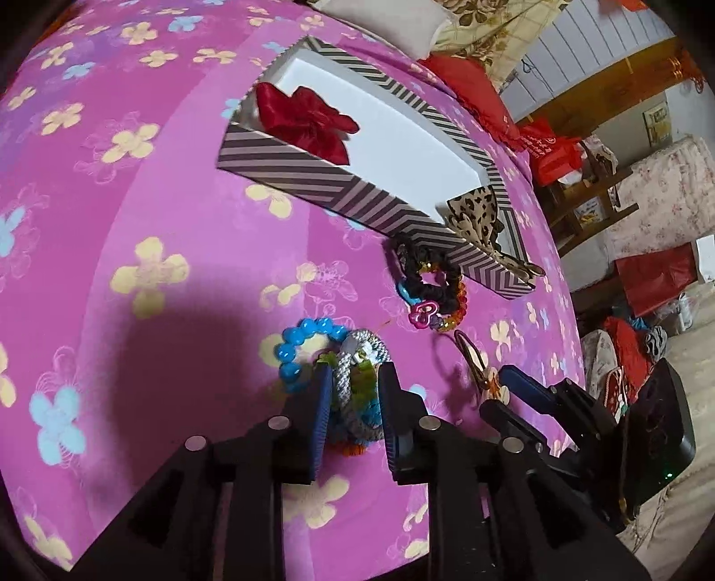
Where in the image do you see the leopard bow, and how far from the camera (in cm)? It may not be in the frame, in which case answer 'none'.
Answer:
(478,215), 23.1 cm
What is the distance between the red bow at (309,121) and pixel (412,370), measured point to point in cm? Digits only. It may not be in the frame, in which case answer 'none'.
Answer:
18.6
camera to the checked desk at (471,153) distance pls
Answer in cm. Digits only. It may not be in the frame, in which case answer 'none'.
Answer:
none
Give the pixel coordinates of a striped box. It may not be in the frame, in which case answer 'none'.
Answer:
(358,197)
